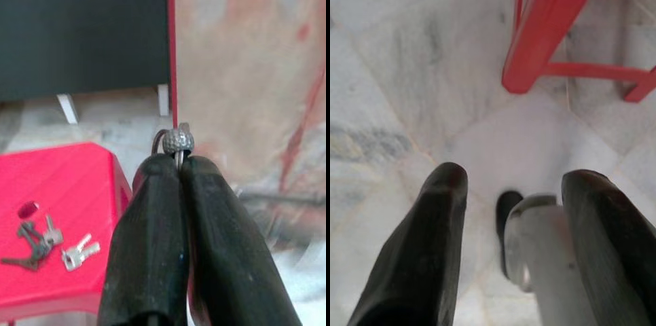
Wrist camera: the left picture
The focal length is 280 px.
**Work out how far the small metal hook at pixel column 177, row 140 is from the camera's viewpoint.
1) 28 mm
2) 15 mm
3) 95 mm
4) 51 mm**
3) 95 mm

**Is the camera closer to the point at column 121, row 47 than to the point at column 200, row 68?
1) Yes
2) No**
2) No

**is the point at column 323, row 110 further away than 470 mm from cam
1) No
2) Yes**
1) No

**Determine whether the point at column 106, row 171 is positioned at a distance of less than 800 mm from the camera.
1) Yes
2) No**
1) Yes

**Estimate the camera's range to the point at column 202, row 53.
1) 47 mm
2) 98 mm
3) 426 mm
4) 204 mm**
4) 204 mm

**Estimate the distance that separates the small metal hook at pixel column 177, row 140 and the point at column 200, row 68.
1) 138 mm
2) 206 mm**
1) 138 mm

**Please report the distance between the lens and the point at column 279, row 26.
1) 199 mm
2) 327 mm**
1) 199 mm

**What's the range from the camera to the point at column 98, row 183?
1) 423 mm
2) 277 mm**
1) 423 mm

